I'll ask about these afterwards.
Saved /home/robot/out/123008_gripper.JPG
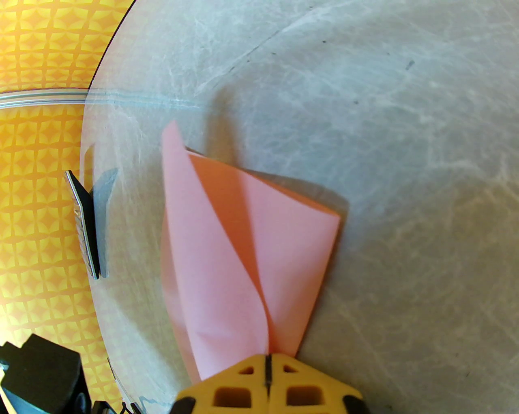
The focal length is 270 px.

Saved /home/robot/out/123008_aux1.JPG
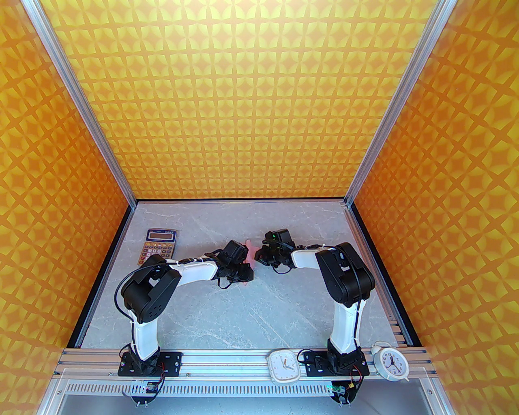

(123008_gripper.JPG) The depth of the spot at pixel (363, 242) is 6.6 centimetres.
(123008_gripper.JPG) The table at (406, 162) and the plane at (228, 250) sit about 6.9 centimetres from each other.
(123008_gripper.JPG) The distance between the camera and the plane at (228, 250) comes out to 10.1 centimetres.
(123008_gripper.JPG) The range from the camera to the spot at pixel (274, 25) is 7.7 centimetres.
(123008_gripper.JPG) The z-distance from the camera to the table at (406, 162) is 5.5 centimetres.
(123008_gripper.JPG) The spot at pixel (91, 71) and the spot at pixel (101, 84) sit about 21.8 centimetres from each other.
